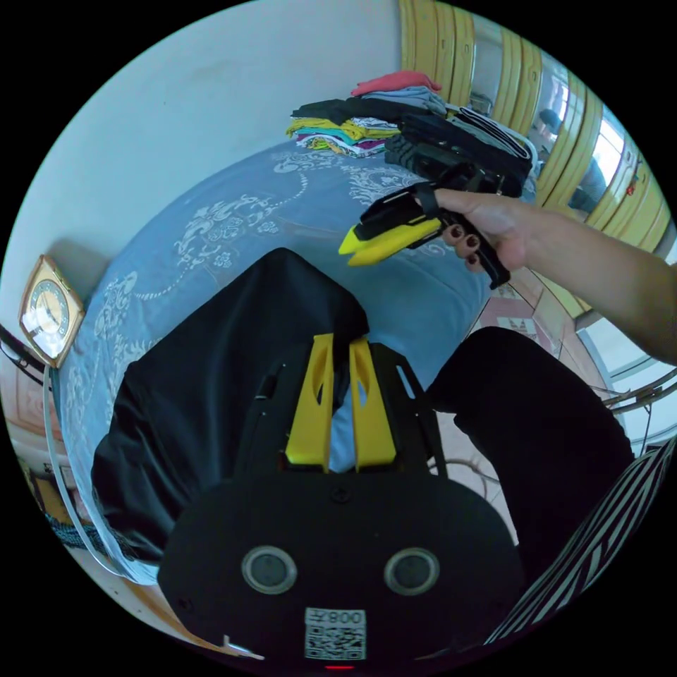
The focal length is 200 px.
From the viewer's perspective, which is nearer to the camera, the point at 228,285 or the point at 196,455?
the point at 196,455

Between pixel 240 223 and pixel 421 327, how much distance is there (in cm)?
53.2

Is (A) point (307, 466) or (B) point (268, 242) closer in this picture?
(A) point (307, 466)

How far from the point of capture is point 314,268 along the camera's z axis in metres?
0.329

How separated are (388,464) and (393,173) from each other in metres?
0.774

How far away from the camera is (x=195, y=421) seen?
259mm

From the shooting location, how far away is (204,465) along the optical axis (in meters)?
0.237

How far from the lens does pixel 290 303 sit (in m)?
0.315

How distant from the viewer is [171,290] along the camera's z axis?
0.383 metres

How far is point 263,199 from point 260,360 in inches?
20.22

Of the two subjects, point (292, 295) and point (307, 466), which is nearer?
point (307, 466)

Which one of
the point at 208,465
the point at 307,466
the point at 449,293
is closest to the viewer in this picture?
the point at 307,466

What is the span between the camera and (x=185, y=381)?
0.919 ft

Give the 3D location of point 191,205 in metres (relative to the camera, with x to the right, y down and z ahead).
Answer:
(-0.588, -0.542, 0.525)

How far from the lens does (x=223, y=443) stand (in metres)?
0.247

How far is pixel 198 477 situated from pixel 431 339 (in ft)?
1.466

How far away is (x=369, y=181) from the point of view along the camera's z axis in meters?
0.483

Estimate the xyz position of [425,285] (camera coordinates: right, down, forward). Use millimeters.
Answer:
(150, -104, 328)

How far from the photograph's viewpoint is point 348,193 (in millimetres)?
460

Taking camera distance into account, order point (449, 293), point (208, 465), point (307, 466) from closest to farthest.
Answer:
point (307, 466) < point (208, 465) < point (449, 293)

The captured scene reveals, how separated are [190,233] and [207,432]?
0.595m

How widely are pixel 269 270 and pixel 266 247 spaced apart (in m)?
0.108

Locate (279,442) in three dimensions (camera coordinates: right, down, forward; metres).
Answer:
(-0.022, 0.035, 0.065)
